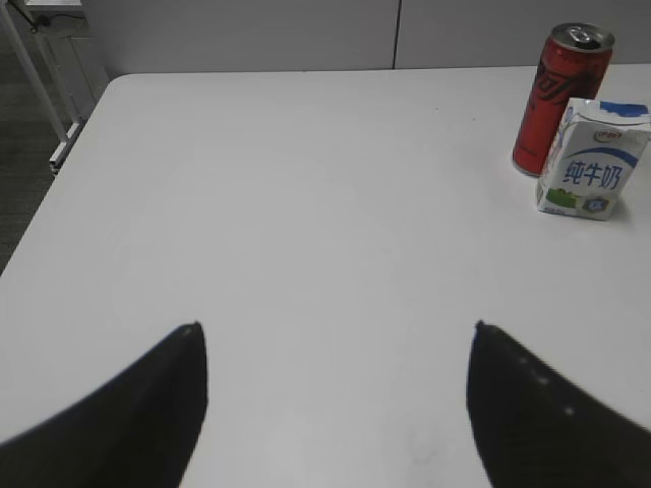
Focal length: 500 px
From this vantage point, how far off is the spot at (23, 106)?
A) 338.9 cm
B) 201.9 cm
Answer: B
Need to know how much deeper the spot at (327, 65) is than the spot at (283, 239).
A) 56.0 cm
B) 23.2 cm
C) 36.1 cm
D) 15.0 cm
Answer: B
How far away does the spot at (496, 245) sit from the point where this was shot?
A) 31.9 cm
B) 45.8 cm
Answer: B
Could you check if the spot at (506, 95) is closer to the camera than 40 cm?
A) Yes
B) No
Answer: B
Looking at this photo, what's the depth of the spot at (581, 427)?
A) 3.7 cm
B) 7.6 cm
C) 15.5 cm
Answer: B
